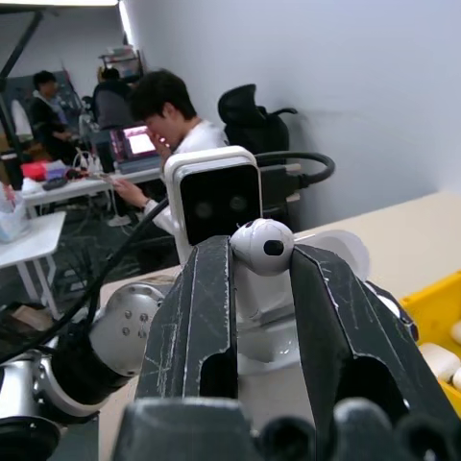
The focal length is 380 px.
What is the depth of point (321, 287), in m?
0.072
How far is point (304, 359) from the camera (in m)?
0.083
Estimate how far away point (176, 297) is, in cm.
6.9
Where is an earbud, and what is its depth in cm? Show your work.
Pixel: (262, 244)
Edges: (255, 272), (267, 219)
Size in the image = sqrt((267 - 255)^2 + (272 - 219)^2) = 54 px
True size ≈ 1.4 cm
Distance = focal length * true size / size in the image = 380 * 1.4 / 54 = 9.9 cm
